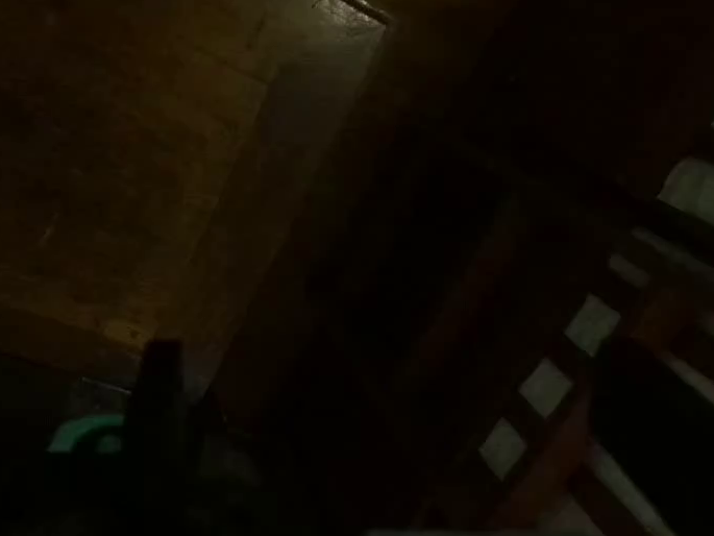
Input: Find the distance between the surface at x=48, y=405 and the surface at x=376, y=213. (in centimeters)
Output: 88.6 centimeters
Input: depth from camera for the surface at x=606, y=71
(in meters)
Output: 1.094 meters
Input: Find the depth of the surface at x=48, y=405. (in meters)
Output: 0.568 meters
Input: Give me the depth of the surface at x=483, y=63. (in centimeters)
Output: 134.1 centimeters
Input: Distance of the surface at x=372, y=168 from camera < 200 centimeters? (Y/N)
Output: Y
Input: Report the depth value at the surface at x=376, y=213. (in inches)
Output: 54.6 inches
